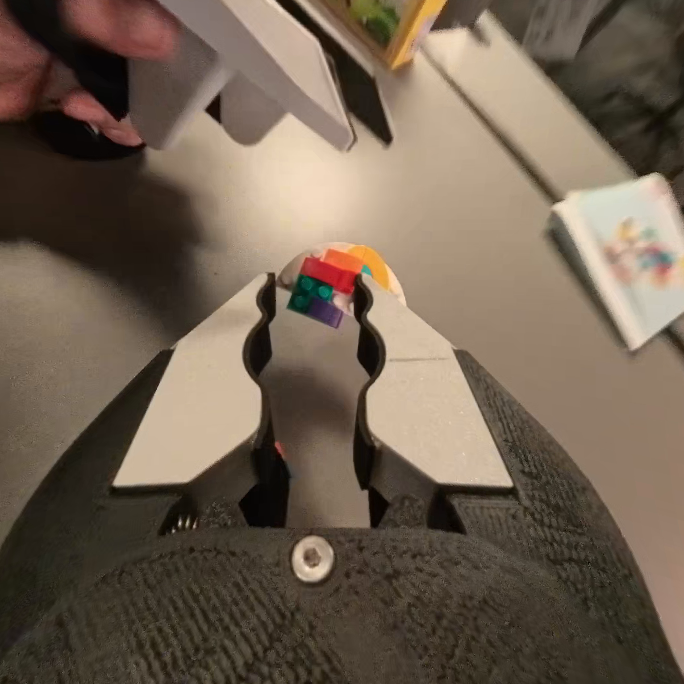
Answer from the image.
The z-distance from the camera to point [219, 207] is 18.8 centimeters.
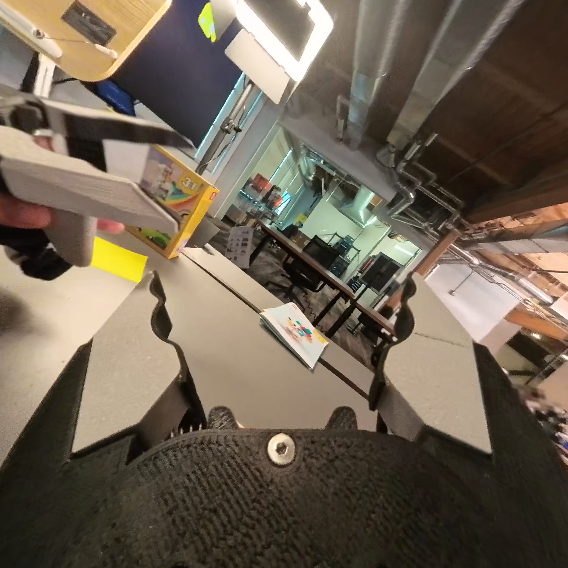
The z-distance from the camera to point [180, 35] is 145.0 centimeters.
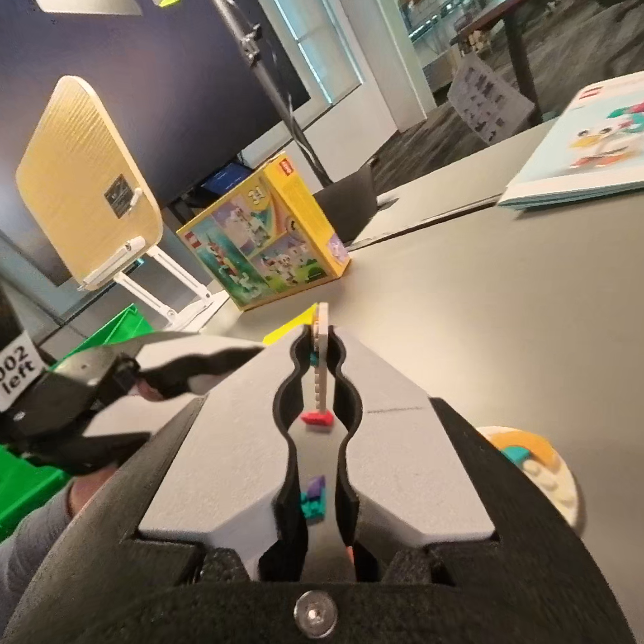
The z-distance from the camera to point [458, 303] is 26.6 centimeters.
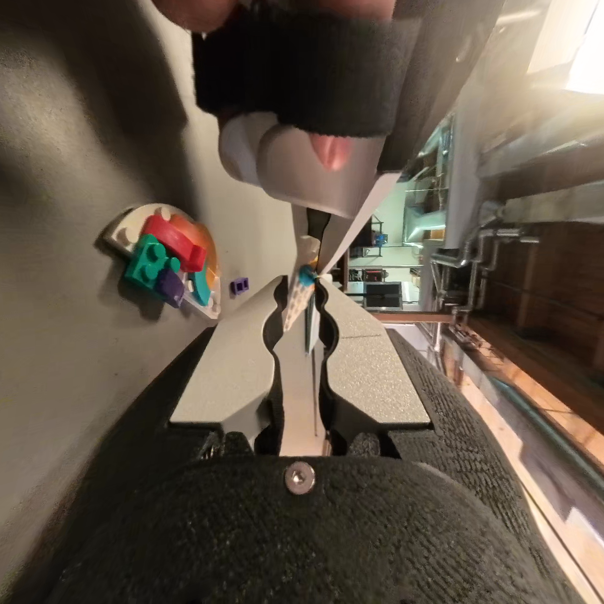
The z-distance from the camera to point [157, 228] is 8.5 centimeters.
